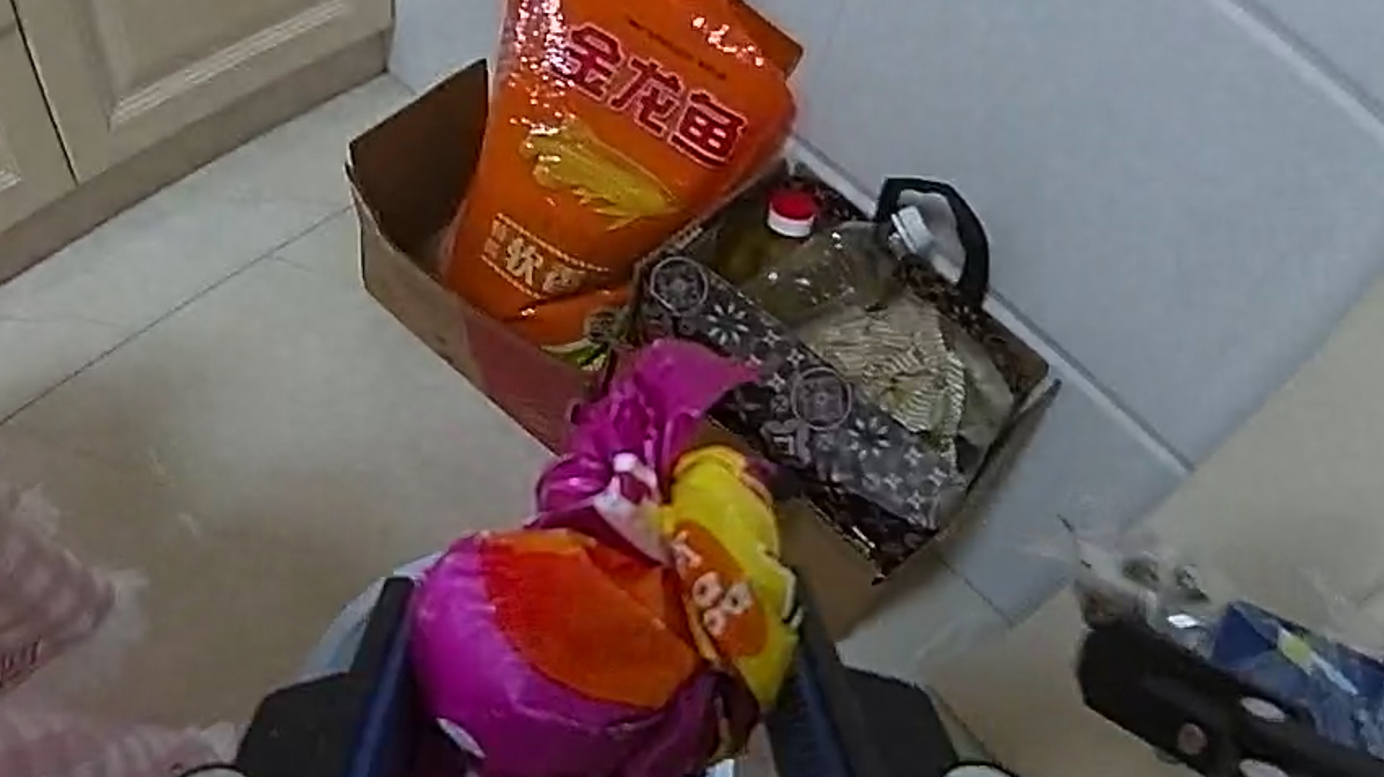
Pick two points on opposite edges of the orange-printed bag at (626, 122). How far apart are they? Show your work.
True size ≈ 23.8 cm
Edge pixels: (492, 101), (779, 147)
Size in pixels = sqrt((779 - 492)^2 + (147 - 101)^2) = 291 px
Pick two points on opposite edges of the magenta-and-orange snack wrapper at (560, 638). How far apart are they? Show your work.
True size ≈ 3.7 cm
Edge pixels: (458, 541), (702, 771)
Size in pixels = sqrt((702 - 458)^2 + (771 - 541)^2) = 335 px
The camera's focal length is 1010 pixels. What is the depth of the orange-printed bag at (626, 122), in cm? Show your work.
Depth = focal length * true size / size in pixels = 1010 * 23.8 / 291 = 82.6 cm
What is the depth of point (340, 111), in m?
1.152
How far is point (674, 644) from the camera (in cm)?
10.1
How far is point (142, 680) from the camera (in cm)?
76.8
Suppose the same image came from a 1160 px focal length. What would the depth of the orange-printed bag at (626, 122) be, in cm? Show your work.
Depth = focal length * true size / size in pixels = 1160 * 23.8 / 291 = 94.9 cm
